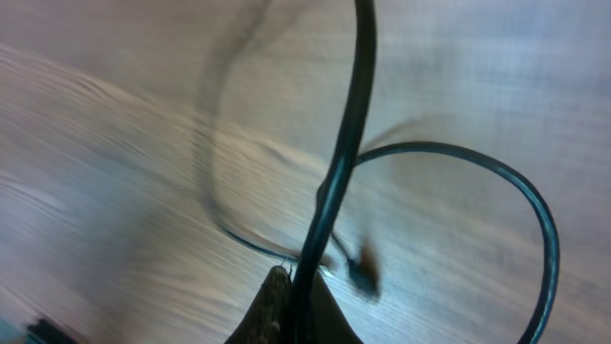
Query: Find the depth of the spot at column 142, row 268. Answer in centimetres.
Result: 34.2 cm
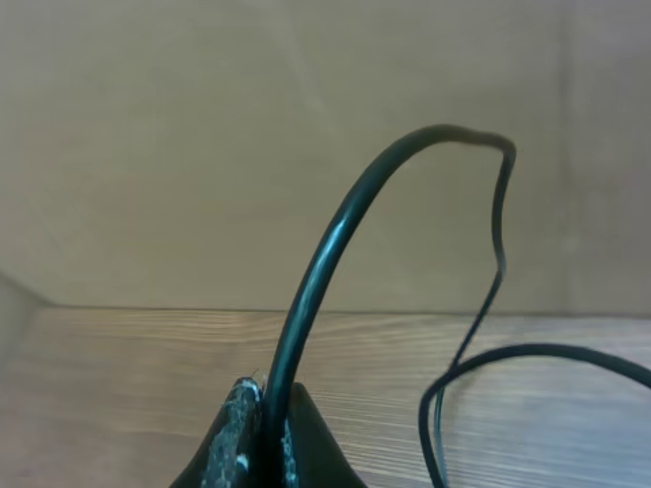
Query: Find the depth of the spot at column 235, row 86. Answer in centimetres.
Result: 28.0 cm
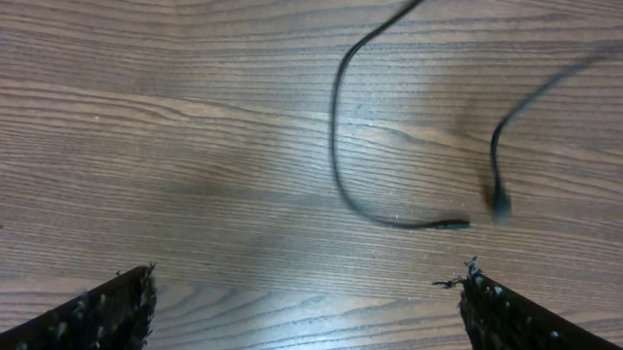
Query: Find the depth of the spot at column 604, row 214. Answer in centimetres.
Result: 31.1 cm
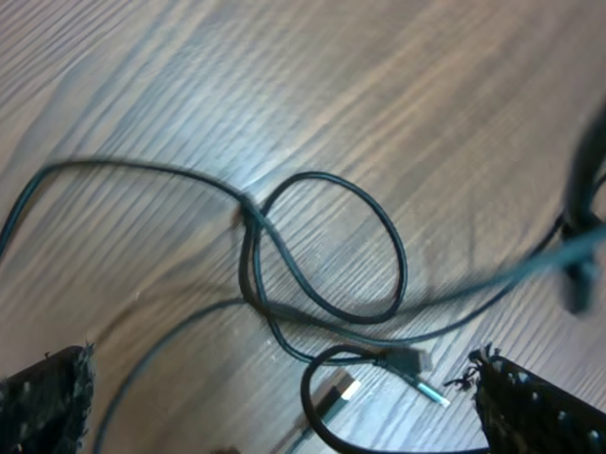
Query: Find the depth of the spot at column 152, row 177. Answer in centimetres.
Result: 25.0 cm
